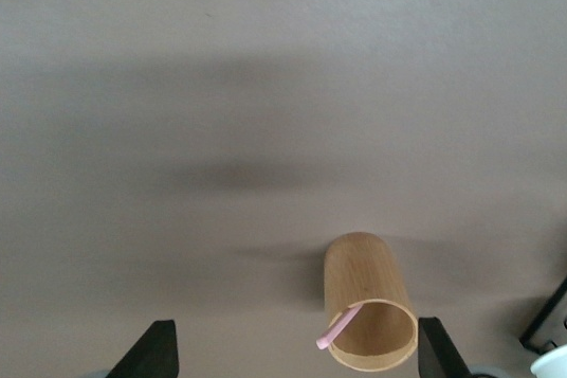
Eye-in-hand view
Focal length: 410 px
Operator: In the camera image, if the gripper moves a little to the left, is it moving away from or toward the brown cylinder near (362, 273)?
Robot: Away from
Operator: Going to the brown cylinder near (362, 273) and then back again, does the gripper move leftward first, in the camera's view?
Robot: No
